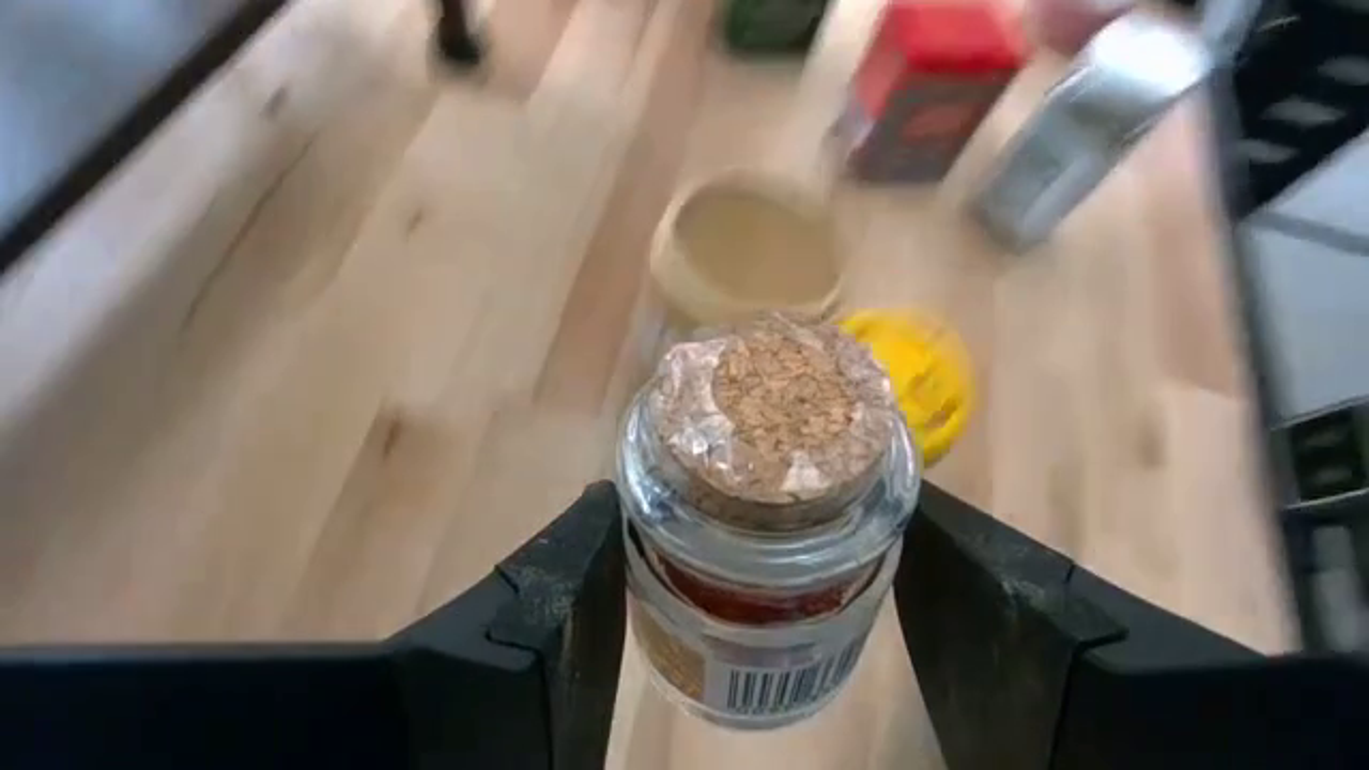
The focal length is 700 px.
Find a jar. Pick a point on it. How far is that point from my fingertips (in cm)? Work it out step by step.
Where the fingertips would meet: pixel (753, 511), depth ≈ 11.0 cm
Jar: pixel (766, 452), depth ≈ 8.0 cm
Ahead = object depth − fingertip depth = 8.0 − 11.0 = -3.0 cm
Right of the fingertips ≈ -0.1 cm
Down from the fingertips ≈ -1.2 cm
Total distance = √(ahead² + right² + down²) = √((-3.0)² + (-0.1)² + (-1.2)²) = 3.2 cm
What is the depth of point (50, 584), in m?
0.232
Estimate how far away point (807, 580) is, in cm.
7.9
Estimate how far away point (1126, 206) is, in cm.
40.8
